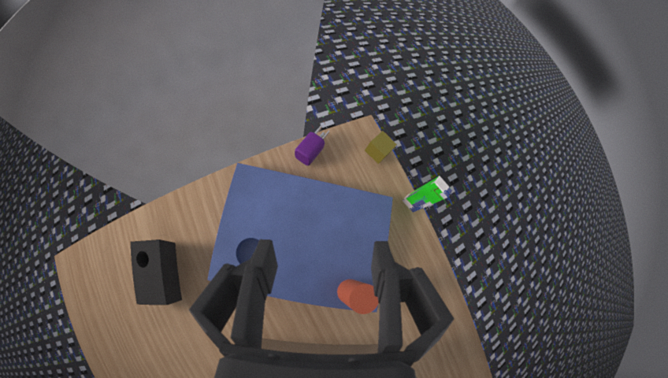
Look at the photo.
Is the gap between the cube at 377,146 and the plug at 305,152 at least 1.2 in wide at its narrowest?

yep

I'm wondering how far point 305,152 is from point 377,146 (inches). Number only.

3.9

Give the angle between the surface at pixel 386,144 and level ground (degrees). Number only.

0

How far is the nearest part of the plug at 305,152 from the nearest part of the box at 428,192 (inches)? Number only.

5.2

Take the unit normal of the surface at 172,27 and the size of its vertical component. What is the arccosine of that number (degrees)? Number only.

90

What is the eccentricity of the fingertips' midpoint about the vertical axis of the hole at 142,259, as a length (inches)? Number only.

7.9

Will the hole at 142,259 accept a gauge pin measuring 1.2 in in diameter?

nope

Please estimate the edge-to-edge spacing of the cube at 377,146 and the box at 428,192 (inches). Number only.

2.4

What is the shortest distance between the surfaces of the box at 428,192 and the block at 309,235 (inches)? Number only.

1.0

